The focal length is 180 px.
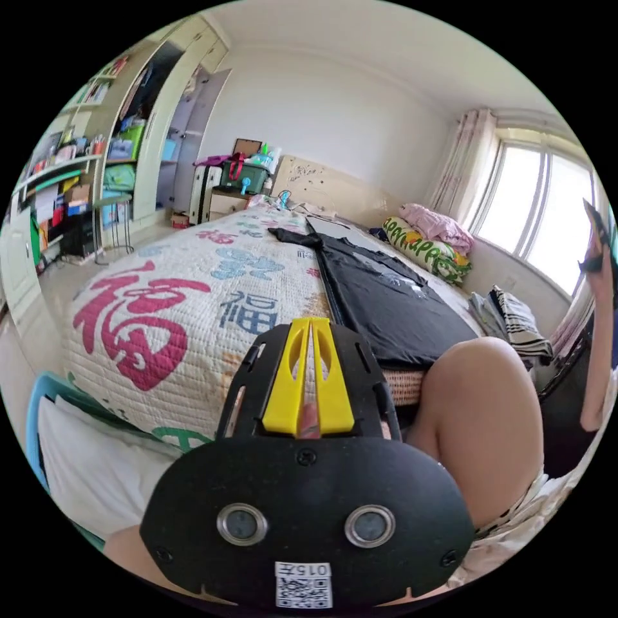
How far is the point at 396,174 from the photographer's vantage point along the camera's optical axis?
6.857 feet

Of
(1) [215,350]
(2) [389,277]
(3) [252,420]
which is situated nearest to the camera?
(3) [252,420]

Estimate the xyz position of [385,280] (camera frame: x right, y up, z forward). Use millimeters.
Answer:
(244, 115, 561)

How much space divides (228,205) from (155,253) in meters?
1.898

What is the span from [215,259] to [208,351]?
0.864 ft

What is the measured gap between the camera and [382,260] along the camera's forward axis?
31.55 inches

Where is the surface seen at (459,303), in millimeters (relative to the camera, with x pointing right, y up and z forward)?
(911, 73, 891)

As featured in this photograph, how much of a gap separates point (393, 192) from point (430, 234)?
1332mm

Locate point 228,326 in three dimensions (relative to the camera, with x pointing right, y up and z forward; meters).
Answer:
(-0.101, -0.014, 0.206)

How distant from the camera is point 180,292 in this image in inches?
8.64

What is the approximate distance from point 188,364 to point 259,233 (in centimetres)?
62.1

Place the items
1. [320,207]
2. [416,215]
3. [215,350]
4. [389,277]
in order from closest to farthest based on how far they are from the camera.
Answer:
[215,350], [389,277], [416,215], [320,207]

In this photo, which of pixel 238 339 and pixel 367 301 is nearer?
pixel 238 339

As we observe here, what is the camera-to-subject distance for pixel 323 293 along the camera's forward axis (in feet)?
1.266

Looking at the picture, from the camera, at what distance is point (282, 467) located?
0.138ft

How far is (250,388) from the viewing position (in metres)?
0.073

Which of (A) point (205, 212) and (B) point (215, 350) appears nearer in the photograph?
(B) point (215, 350)

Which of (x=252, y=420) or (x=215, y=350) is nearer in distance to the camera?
(x=252, y=420)

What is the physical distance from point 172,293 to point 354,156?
295.0 centimetres

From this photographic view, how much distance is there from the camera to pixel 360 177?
212.3 centimetres

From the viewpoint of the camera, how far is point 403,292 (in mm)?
528

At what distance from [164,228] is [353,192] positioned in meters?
2.702

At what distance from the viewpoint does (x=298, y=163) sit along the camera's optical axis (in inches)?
76.99
